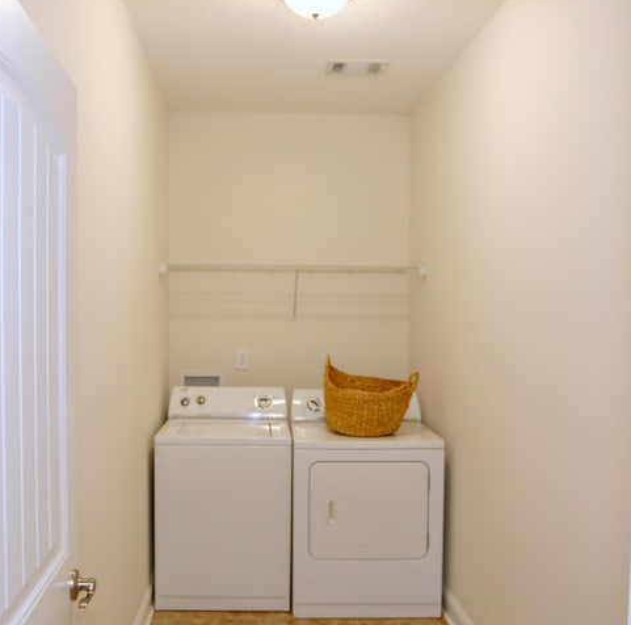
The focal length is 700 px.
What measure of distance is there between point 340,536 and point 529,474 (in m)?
1.07

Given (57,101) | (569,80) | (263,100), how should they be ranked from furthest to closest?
(263,100)
(569,80)
(57,101)

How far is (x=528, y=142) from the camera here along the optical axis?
83.7 inches

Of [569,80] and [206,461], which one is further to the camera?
[206,461]

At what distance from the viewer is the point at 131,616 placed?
248 centimetres

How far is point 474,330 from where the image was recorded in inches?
103

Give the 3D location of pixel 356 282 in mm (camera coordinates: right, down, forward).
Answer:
(217, -156, 3735)

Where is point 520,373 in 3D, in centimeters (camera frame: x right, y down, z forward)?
(64, 19, 216)

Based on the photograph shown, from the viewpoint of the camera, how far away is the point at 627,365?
5.04ft

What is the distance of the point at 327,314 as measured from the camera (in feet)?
12.2

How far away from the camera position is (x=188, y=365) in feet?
12.0

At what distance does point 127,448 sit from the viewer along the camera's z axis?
2.42m

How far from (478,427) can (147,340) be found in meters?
1.37

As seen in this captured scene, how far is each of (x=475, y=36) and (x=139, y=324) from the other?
5.44 feet

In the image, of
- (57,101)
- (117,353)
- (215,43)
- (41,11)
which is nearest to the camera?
(57,101)

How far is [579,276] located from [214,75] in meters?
1.94

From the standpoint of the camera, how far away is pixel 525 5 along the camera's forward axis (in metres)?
2.16

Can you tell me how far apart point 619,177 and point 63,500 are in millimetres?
1344

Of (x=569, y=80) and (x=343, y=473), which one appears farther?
(x=343, y=473)

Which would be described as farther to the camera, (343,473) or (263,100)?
(263,100)

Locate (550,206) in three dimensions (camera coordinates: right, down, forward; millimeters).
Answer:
(655, -294, 1960)

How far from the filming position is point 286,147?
12.1 ft

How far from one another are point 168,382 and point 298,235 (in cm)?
102
